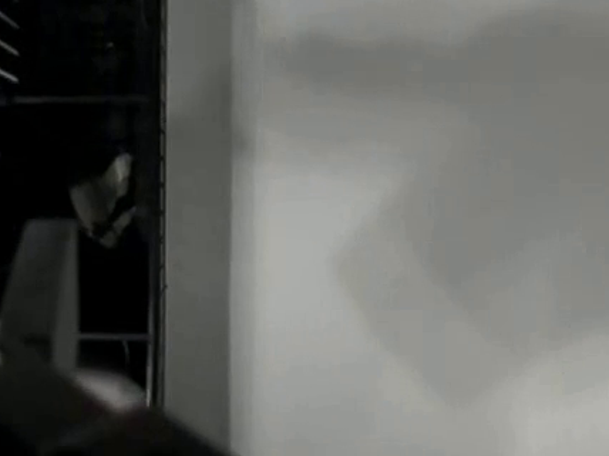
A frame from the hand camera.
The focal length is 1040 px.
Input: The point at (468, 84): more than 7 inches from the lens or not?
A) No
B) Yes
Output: B
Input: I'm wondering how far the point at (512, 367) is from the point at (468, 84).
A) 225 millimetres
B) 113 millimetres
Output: B
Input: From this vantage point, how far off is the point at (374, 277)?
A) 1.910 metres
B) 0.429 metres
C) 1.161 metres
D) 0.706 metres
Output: B
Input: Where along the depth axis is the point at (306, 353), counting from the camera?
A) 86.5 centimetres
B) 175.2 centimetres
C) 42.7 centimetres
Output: C
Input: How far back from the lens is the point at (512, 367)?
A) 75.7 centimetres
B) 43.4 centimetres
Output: B
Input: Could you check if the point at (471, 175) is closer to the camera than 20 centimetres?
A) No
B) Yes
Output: A
